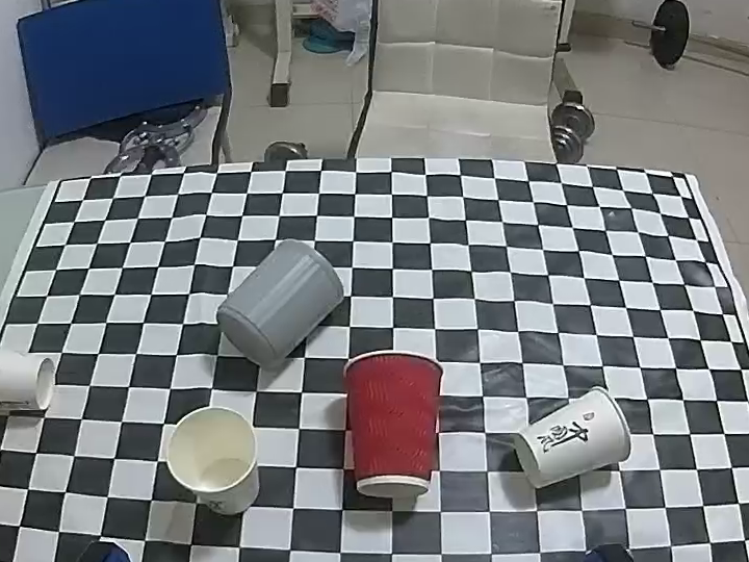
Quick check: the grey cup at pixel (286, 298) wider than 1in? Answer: Yes
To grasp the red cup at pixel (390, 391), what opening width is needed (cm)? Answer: The span of the red cup at pixel (390, 391) from edge to edge is 7.6cm.
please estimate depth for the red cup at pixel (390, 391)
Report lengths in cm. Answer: From where the picture was taken, the red cup at pixel (390, 391) is about 54.3cm away.
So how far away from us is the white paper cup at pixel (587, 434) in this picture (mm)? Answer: The distance from the camera to the white paper cup at pixel (587, 434) is 537mm.
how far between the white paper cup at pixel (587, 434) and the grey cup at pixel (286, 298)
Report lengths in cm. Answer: The distance of the white paper cup at pixel (587, 434) from the grey cup at pixel (286, 298) is about 30.1cm.
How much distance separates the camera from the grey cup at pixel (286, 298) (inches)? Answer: Along the camera's viewing axis, the grey cup at pixel (286, 298) is 23.6in out.
